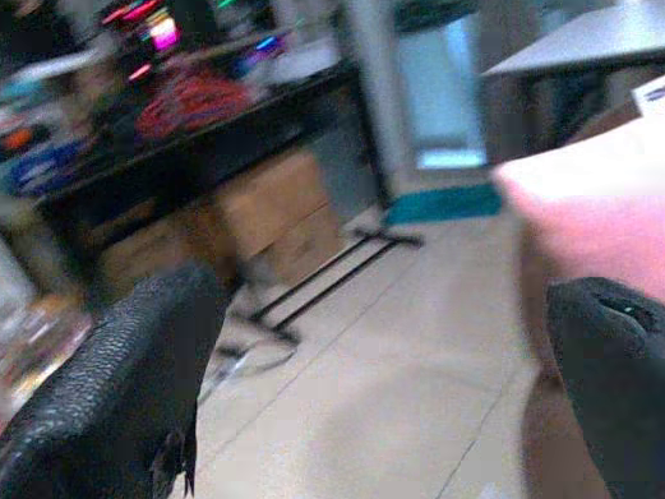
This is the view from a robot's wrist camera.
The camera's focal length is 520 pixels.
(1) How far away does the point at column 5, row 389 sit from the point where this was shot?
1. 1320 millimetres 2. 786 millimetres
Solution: 1.
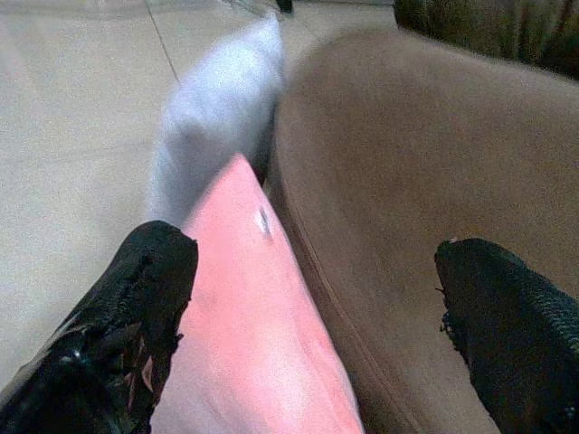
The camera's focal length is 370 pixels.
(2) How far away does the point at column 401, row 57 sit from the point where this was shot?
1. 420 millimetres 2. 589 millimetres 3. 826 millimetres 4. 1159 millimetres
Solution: 1.
